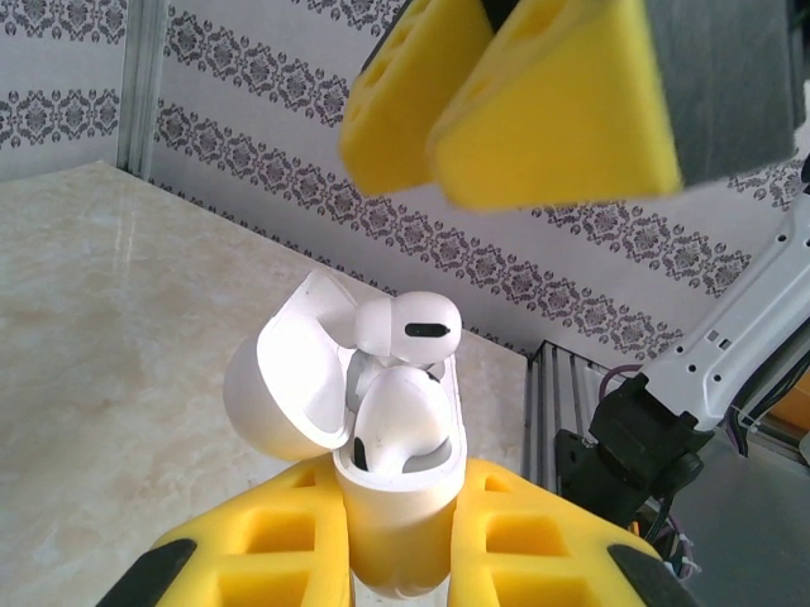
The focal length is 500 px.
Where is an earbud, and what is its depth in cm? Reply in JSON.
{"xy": [403, 423], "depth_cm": 8.0}
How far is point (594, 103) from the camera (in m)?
0.075
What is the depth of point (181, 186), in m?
0.826
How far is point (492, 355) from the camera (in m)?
0.682
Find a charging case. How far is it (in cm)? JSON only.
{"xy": [294, 388], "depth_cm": 8.0}
